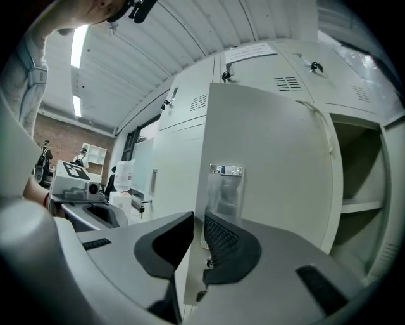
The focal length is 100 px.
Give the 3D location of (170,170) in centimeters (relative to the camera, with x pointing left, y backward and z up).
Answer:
(10.3, -31.7, -2.2)

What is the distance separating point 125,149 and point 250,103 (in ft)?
13.75

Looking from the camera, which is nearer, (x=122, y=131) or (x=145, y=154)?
(x=145, y=154)

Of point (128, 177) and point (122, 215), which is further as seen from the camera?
point (128, 177)

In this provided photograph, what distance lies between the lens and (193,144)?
0.927 ft

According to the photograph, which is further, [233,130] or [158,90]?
[158,90]

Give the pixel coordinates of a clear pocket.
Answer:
(224, 187)

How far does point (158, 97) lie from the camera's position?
162.3 cm

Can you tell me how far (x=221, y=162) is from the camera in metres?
0.12

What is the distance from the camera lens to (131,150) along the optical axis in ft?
8.52

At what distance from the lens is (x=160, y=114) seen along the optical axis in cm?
212.5

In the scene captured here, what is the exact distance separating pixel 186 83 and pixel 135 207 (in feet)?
9.39

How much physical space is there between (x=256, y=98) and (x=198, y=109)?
217 mm

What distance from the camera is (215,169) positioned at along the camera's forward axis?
0.389 ft

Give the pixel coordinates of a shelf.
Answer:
(358, 206)

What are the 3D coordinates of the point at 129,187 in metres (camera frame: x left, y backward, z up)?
(1.084, -1.252, -0.349)

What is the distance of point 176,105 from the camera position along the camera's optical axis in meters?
0.39

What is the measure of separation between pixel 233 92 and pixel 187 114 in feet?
0.77

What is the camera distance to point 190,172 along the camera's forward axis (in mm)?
268
